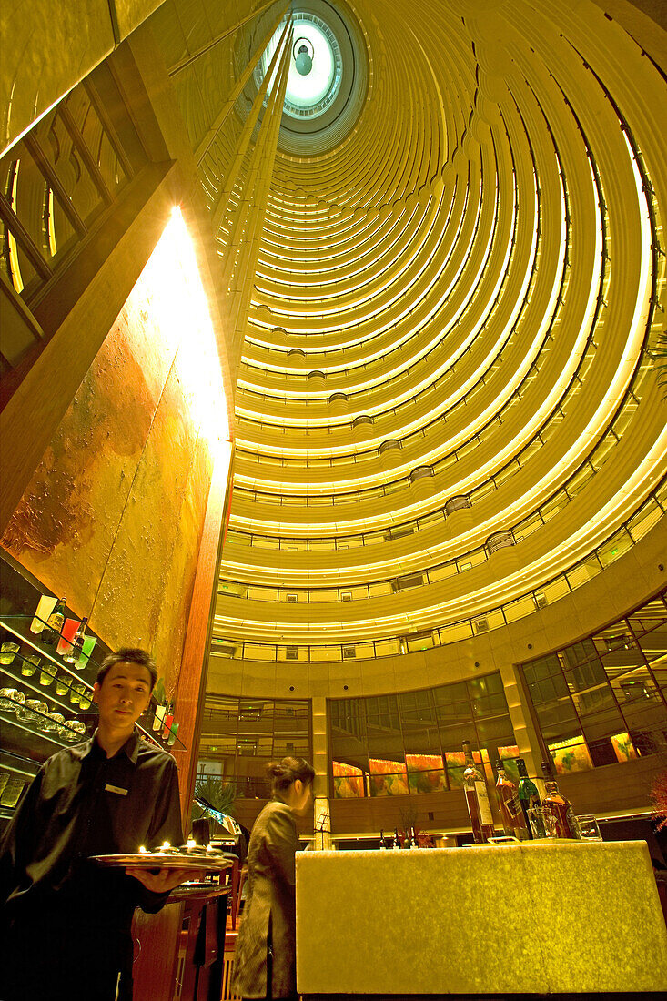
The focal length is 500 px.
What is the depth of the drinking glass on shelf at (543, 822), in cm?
202.0
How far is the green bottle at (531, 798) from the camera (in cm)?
216.2
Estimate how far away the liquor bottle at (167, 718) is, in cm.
415.6
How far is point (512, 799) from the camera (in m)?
2.184
